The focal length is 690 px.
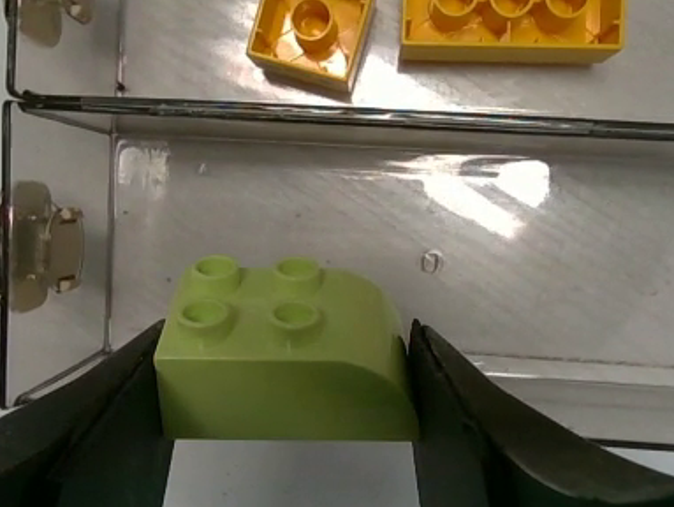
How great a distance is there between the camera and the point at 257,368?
0.12 metres

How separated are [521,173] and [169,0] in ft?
0.43

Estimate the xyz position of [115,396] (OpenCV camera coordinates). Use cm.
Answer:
(-3.3, 2.2, 10.3)

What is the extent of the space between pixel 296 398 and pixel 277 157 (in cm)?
12.4

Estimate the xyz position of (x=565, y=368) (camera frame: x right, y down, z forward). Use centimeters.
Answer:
(7.6, 3.8, 22.9)

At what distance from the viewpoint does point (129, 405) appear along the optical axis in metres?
0.11

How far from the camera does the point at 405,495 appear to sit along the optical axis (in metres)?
0.23

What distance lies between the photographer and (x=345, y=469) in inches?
9.27

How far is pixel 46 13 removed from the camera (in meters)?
0.18

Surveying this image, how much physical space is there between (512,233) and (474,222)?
1.3cm

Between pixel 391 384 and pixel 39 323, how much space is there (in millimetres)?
115

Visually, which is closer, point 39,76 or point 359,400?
point 359,400

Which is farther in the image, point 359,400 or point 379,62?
point 379,62

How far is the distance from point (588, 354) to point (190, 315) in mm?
151

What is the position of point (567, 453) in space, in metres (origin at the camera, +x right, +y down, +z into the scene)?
(0.027, 0.024, 0.082)

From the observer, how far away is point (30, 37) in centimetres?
17.4

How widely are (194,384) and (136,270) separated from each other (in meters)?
0.12

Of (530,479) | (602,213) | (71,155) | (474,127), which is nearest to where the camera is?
(530,479)

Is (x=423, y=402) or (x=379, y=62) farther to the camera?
(x=379, y=62)

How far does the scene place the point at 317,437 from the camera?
0.13m

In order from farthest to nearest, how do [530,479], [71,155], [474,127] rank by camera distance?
1. [71,155]
2. [474,127]
3. [530,479]

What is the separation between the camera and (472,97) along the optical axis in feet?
0.74

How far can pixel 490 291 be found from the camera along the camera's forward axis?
0.752 feet
